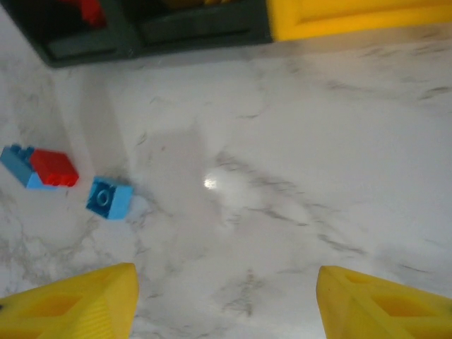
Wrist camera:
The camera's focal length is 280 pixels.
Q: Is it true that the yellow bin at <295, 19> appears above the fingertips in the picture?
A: yes
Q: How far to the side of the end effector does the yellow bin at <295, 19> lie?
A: right by 40 mm
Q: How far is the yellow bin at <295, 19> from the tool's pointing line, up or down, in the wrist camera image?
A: up by 86 mm
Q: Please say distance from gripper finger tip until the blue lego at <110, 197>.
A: 183 mm
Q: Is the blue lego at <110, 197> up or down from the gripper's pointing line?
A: down
